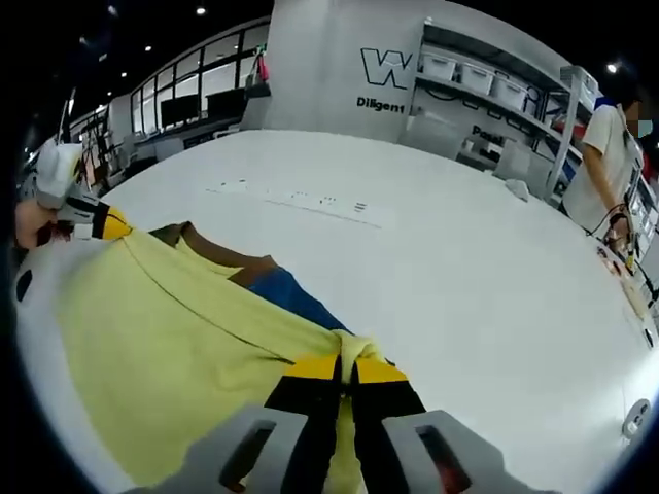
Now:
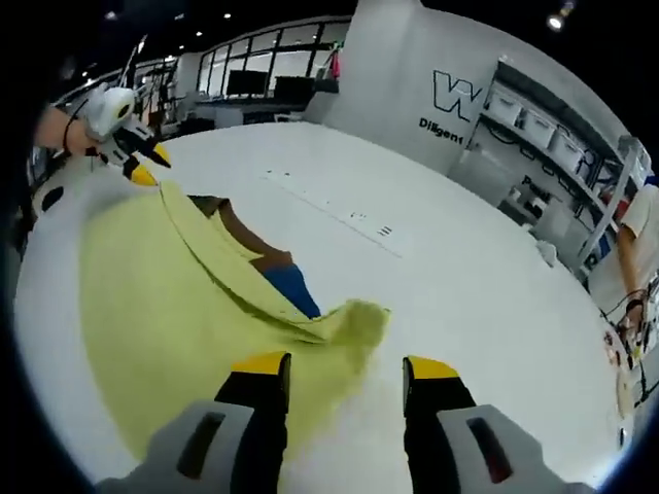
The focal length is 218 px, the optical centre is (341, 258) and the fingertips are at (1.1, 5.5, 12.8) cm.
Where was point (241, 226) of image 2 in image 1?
[210, 245]
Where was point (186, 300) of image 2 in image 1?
[175, 345]
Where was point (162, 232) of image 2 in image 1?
[132, 279]
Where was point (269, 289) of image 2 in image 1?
[258, 304]
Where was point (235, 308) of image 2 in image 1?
[225, 336]
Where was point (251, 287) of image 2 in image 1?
[238, 309]
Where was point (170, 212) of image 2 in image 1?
[135, 256]
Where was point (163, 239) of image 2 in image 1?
[135, 286]
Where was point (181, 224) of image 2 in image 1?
[149, 265]
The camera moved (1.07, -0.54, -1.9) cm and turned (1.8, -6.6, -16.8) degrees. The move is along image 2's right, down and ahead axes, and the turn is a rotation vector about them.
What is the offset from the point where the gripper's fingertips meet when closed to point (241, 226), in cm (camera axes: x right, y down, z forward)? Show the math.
Same point in image 1: (210, 245)
Lens distortion: too large to triangulate
Estimated depth ~ 21.6 cm
Right of the camera ~ -10.8 cm
Down from the camera ~ -3.4 cm
From the fingertips = (right, down, depth) - fingertips = (-10.8, -3.4, 21.6) - (1.1, 5.5, 12.8) = (-11.9, -8.9, 8.8) cm
Between the fingers? no
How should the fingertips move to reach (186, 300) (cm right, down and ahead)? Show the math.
Same point in image 1: (175, 345)
Lens distortion: too large to triangulate
Estimated depth ~ 13.7 cm
Right of the camera ~ -12.1 cm
Down from the camera ~ 3.3 cm
From the fingertips = (right, down, depth) - fingertips = (-12.1, 3.3, 13.7) - (1.1, 5.5, 12.8) = (-13.2, -2.2, 0.9) cm
Between the fingers? no
